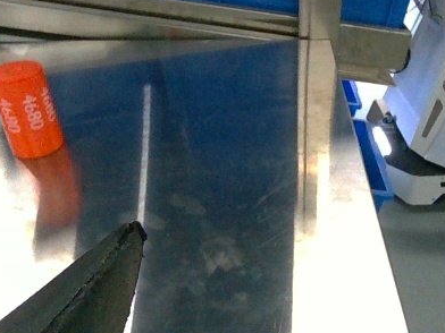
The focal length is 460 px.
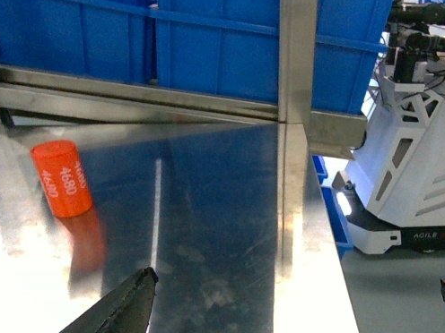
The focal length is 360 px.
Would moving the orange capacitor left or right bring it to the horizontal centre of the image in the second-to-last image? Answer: right
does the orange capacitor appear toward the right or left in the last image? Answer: left
